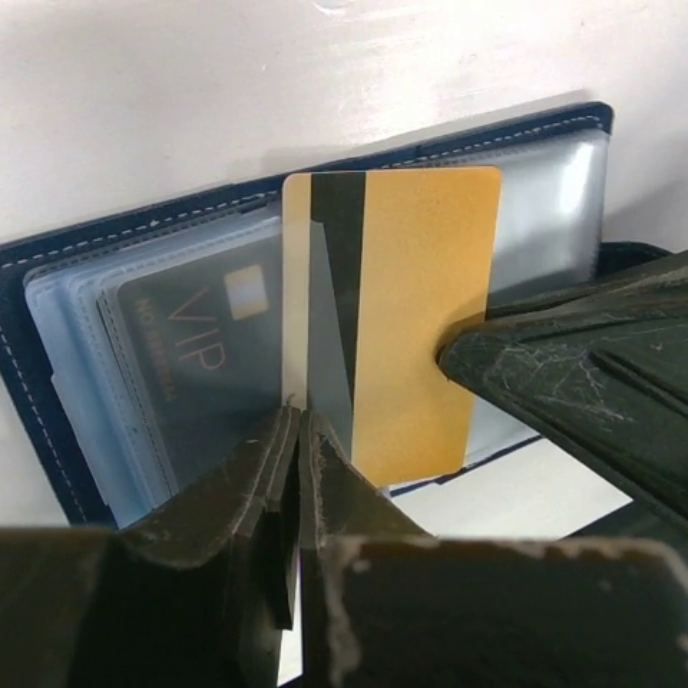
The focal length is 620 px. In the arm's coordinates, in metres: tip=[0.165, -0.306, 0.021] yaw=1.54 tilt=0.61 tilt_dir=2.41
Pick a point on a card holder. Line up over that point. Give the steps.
Card holder: pixel (12, 264)
Going straight down, the gripper lands at: (278, 394)
Error right in the picture ≈ -0.055 m
Error up in the picture ≈ 0.043 m
Picture right, in the arm's axes = (cos(yaw), sin(yaw)) = (cos(1.54), sin(1.54)) = (0.031, 1.000)
Picture up, in the arm's axes = (-sin(yaw), cos(yaw)) = (-1.000, 0.031)
Move = error right × picture right + error up × picture up = -0.055 × (0.031, 1.000) + 0.043 × (-1.000, 0.031) = (-0.045, -0.054) m
New position = tip + move = (0.165, -0.306) + (-0.045, -0.054) = (0.120, -0.360) m
Length of the move = √((-0.045)² + (-0.054)²) = 0.070 m
Lined up to begin with (within 0.02 m)? 0.070 ≥ 0.02, so no
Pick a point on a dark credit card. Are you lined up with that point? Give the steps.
Dark credit card: pixel (201, 307)
Going straight down, the gripper lands at: (278, 394)
Error right in the picture ≈ -0.021 m
Error up in the picture ≈ 0.031 m
Picture right, in the arm's axes = (cos(yaw), sin(yaw)) = (cos(1.54), sin(1.54)) = (0.031, 1.000)
Picture up, in the arm's axes = (-sin(yaw), cos(yaw)) = (-1.000, 0.031)
Move = error right × picture right + error up × picture up = -0.021 × (0.031, 1.000) + 0.031 × (-1.000, 0.031) = (-0.032, -0.020) m
New position = tip + move = (0.165, -0.306) + (-0.032, -0.020) = (0.133, -0.326) m
Length of the move = √((-0.032)² + (-0.020)²) = 0.038 m
Lined up (within 0.02 m)? 0.038 ≥ 0.02, so no
